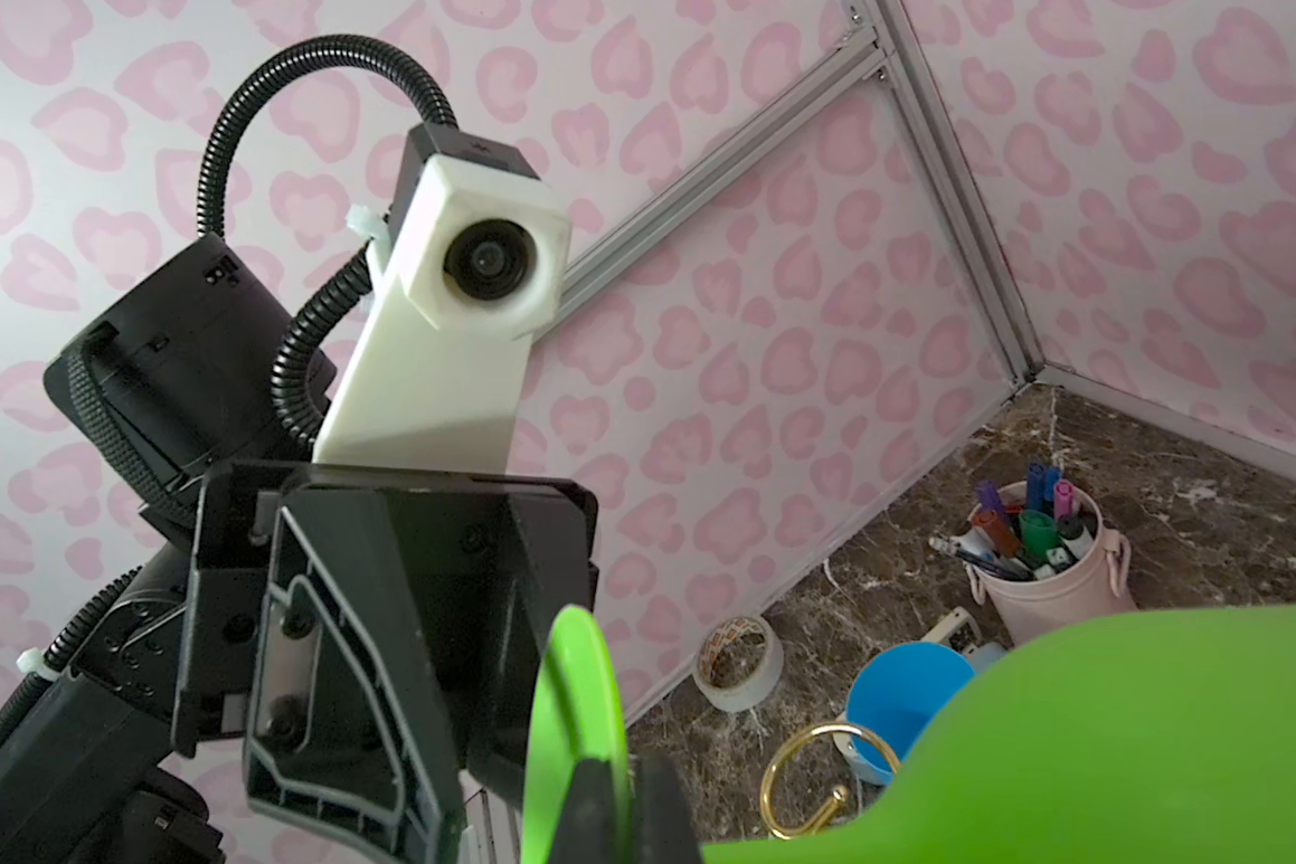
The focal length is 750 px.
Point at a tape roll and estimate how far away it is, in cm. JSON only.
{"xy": [738, 698], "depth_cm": 72.3}
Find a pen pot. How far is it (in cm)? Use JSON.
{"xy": [1088, 590], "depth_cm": 52.2}
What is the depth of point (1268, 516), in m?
0.577
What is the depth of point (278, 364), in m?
0.231
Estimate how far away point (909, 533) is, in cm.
76.7
